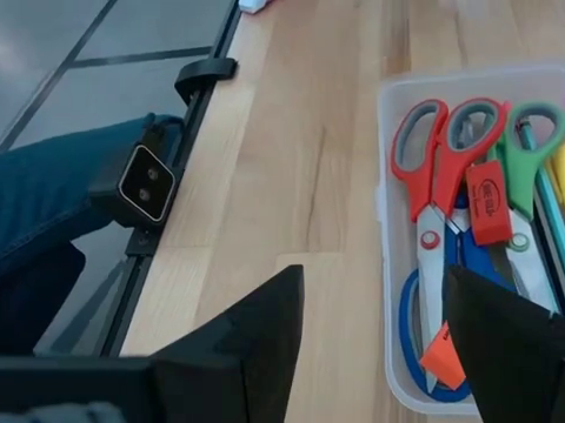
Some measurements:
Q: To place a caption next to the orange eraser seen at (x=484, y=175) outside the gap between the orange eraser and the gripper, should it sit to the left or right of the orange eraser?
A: right
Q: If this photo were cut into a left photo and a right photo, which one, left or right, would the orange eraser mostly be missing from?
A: left
